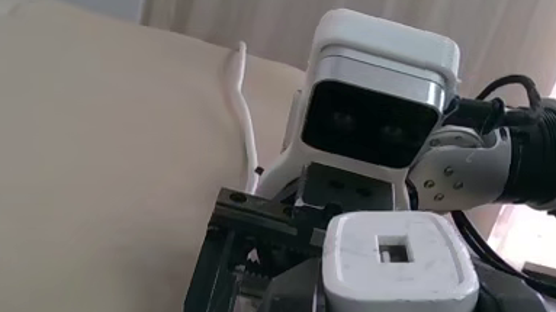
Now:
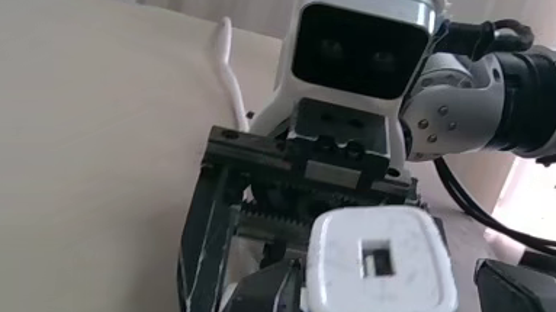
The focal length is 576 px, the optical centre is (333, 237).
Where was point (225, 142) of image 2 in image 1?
[233, 206]
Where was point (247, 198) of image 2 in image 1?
[251, 258]
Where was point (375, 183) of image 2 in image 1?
hidden
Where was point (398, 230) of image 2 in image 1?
moved
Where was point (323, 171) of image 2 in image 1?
hidden
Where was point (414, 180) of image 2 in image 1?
hidden
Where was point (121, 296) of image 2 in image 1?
out of view
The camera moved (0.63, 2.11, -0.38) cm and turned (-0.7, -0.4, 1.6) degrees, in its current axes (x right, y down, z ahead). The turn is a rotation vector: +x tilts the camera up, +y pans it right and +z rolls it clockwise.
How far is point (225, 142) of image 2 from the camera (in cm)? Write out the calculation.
Same point in image 1: (233, 206)
Lens distortion: small
Corrected for the turn = (233, 206) rotated by (0.7, 0.4, -1.6) degrees = (236, 202)
Parallax in y = 202 - 142 = 60 px
Pixels from centre = 202 - 237 = -35 px
Depth = (focal length * move down - pixels from centre * move ahead) / parallax = (576 * 2.11 - (-35) * (-0.38)) / 60 = (1215.36 - 13.3) / 60 = 1202.06 / 60 = 20.0 cm
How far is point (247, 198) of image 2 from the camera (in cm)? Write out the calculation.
Same point in image 1: (251, 258)
Lens distortion: small
Corrected for the turn = (251, 258) rotated by (0.7, 0.4, -1.6) degrees = (256, 253)
Parallax in y = 253 - 198 = 55 px
Pixels from centre = 253 - 237 = 16 px
Depth = (focal length * move down - pixels from centre * move ahead) / parallax = (576 * 2.11 - 16 * (-0.38)) / 55 = (1215.36 - (-6.08)) / 55 = 1221.44 / 55 = 22.2 cm
